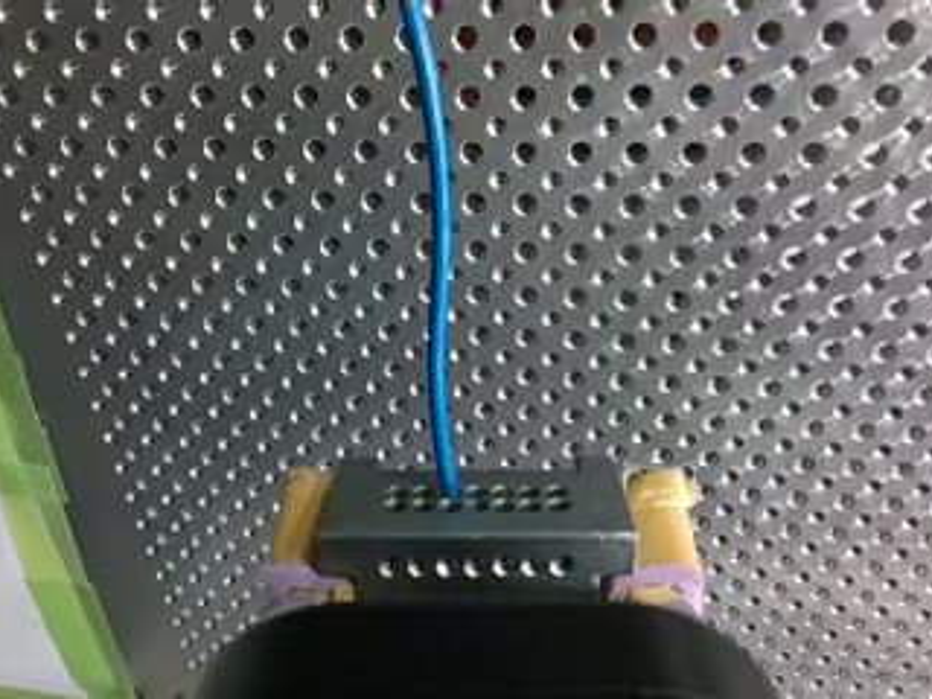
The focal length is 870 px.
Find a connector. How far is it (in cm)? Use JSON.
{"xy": [473, 540], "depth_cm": 11.1}
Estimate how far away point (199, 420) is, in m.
0.426
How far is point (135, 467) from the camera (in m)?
0.450
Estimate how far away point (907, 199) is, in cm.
31.1
